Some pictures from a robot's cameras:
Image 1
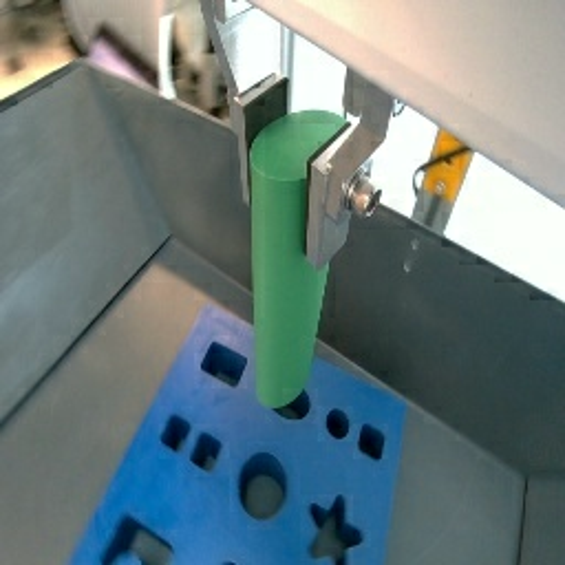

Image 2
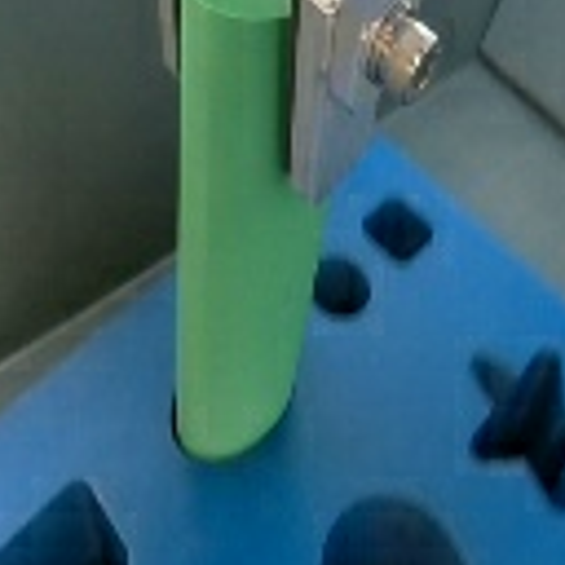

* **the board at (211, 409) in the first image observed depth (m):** 0.33
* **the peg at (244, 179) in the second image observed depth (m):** 0.14
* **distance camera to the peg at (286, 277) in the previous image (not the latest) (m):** 0.16
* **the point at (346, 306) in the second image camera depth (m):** 0.27
